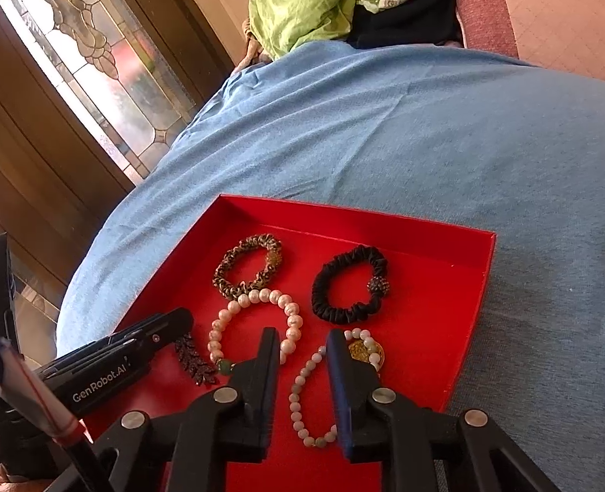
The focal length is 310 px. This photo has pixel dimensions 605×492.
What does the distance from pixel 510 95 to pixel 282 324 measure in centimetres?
37.4

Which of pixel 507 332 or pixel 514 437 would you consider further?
pixel 507 332

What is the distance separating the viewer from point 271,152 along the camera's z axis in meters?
0.354

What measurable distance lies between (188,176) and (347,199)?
25.4 centimetres

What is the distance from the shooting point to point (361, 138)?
315 mm

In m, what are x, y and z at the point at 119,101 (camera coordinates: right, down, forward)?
(-0.571, -0.461, 0.751)

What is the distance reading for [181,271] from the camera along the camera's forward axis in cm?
25.5

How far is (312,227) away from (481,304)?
14.0 centimetres

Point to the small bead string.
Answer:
[305,404]

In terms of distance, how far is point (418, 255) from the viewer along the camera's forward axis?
0.187 metres

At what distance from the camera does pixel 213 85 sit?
0.985 metres

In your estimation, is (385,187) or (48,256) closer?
(385,187)

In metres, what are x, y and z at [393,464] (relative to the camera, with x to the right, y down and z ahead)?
(0.020, 0.048, 0.052)

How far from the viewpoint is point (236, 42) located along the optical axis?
3.212 feet

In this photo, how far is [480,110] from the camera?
0.905ft

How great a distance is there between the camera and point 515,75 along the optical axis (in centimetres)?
30.7

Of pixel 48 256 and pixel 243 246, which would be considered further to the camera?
pixel 48 256

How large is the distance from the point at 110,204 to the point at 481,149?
0.941 metres
